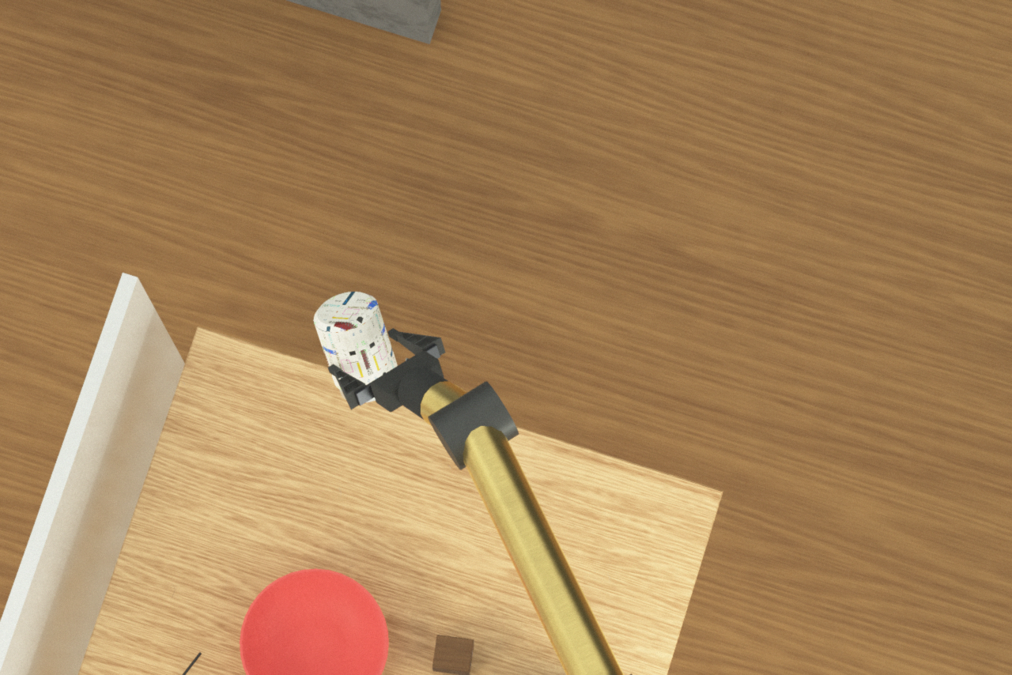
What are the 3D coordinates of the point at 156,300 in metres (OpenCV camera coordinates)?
(-0.564, -0.059, 4.881)

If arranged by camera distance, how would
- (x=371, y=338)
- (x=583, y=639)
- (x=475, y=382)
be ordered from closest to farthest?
(x=583, y=639) < (x=371, y=338) < (x=475, y=382)

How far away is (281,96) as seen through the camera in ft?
16.23

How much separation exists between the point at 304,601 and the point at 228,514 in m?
0.15

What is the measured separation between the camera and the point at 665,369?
4.86 meters

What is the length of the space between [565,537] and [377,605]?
26.3 centimetres

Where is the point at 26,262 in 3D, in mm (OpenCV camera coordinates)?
(-777, -122, 4893)

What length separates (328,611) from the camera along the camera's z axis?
3.85 meters

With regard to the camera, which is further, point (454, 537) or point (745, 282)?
point (745, 282)

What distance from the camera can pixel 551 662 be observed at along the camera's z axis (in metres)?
3.84

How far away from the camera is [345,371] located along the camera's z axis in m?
3.66

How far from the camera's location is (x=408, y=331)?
15.986 ft

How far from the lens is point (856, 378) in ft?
15.95

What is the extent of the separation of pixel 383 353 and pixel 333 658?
1.411 feet

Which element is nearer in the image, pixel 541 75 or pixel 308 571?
pixel 308 571

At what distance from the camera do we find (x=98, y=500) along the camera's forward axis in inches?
156.97

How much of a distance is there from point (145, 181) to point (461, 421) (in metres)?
1.59
